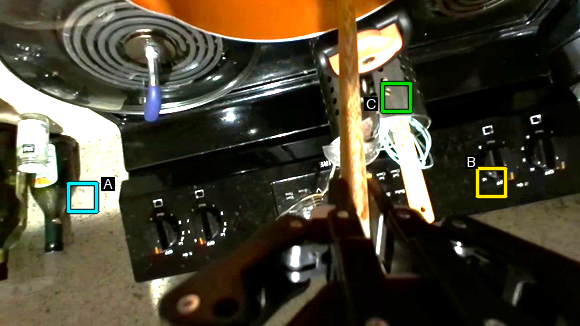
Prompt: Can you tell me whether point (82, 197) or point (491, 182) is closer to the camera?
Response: Point (491, 182).

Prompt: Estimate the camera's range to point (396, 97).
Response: Approx. 0.370 metres.

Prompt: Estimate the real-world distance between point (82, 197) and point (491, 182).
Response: Approx. 0.791 metres.

